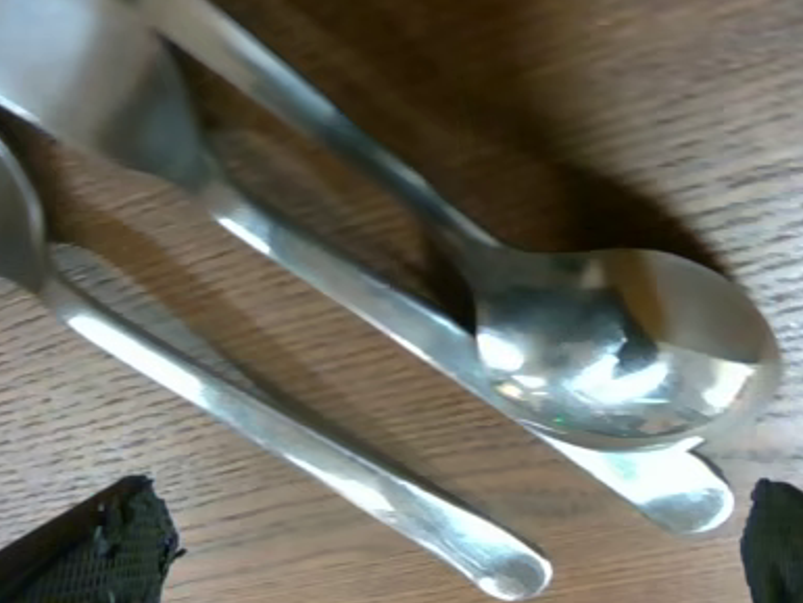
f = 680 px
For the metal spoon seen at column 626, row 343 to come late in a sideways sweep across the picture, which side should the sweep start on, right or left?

left

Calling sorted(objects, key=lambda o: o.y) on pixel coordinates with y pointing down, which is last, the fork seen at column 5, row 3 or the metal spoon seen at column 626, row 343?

the metal spoon

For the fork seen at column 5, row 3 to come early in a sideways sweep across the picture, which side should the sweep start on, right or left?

left

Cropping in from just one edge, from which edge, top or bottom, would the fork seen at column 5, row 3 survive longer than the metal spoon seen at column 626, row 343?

bottom

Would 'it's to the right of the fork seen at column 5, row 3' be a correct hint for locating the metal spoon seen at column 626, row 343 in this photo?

yes

